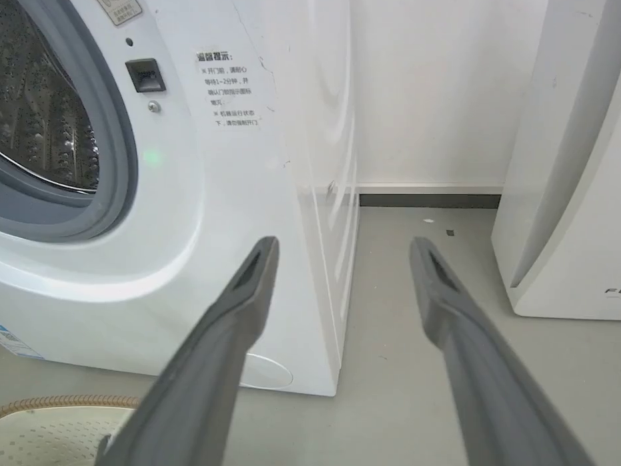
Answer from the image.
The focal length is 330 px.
the surface at (246,62) depth value (cm): 20.0
measured distance the surface at (335,280) to the surface at (310,373) (cm): 13.2
distance from camera to the surface at (335,280) (cm): 46.0
depth to the surface at (310,373) (cm): 45.7
further back: the surface at (585,330) or the surface at (52,224): surface at (585,330)
the surface at (610,426) distance to camera (cm): 42.1
